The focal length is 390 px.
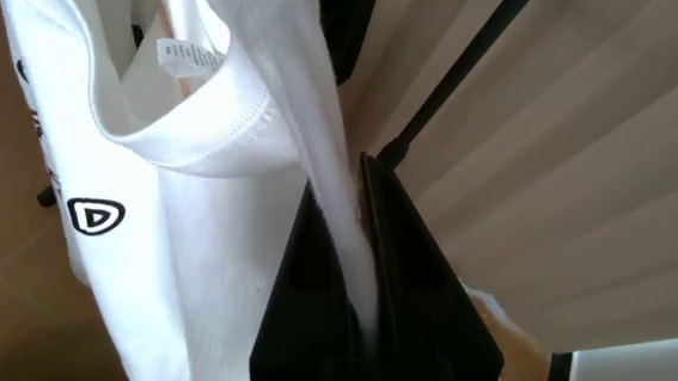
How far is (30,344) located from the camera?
0.907 metres

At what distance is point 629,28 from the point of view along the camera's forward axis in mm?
622

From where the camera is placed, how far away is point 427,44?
2.738ft

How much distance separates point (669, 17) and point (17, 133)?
155.2cm

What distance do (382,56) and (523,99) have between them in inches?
13.48

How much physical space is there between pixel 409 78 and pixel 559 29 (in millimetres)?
335

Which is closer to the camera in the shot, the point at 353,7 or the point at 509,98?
the point at 353,7

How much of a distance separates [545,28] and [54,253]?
1.273m

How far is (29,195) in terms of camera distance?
3.432ft

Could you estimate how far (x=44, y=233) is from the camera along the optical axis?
40.24 inches

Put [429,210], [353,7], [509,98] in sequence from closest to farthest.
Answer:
[353,7] < [509,98] < [429,210]

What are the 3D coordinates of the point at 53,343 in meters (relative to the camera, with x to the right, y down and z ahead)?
(-0.717, 0.384, 0.927)

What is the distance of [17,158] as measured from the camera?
3.521ft

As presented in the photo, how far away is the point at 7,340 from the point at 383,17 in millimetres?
1186

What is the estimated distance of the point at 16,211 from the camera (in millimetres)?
1015

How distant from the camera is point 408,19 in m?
0.833

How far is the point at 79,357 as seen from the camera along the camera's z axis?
93.7cm

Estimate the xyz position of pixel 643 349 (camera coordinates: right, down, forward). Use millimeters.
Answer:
(674, 352, 880)

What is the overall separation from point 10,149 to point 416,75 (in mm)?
1172

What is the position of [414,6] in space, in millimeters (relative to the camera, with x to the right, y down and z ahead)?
(157, -386, 805)

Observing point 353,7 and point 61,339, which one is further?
point 61,339

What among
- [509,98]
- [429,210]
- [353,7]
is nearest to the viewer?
[353,7]
